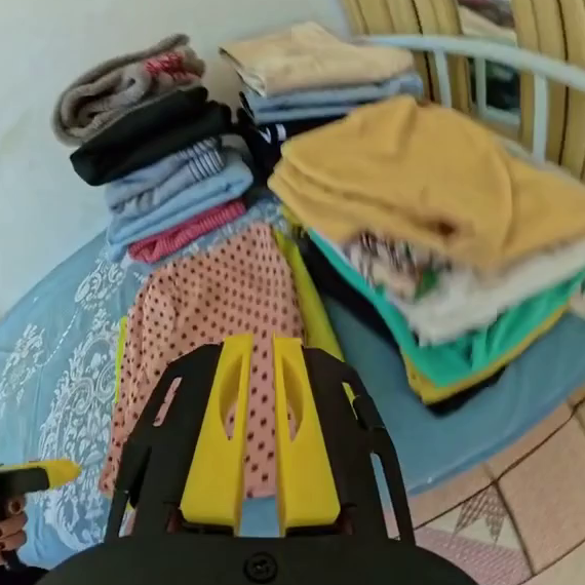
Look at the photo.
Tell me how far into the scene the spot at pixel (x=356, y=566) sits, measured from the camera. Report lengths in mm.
About 37 mm.
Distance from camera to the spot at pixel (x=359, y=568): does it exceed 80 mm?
No.
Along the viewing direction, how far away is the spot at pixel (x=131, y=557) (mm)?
It's 33 mm away.
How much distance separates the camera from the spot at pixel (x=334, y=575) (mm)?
It's roughly 36 mm from the lens.
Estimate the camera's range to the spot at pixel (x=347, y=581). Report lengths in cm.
That's 3.5 cm.
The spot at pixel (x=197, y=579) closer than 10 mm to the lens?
No.
